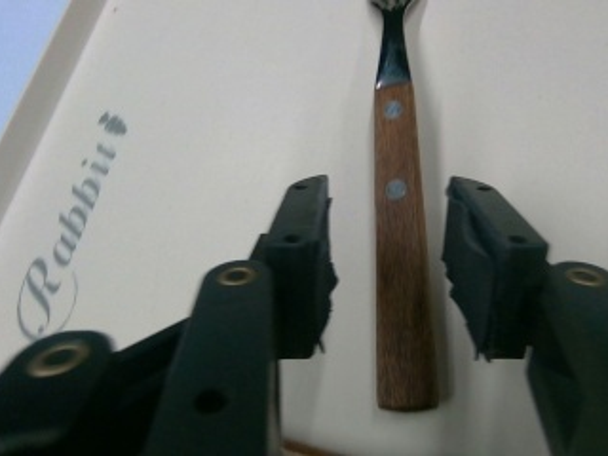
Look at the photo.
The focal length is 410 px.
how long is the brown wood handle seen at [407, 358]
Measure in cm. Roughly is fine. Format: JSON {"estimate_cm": 10}
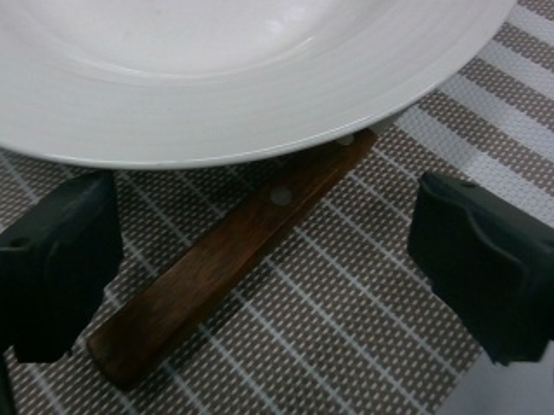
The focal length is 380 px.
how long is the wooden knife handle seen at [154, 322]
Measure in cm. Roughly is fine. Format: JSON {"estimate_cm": 9}
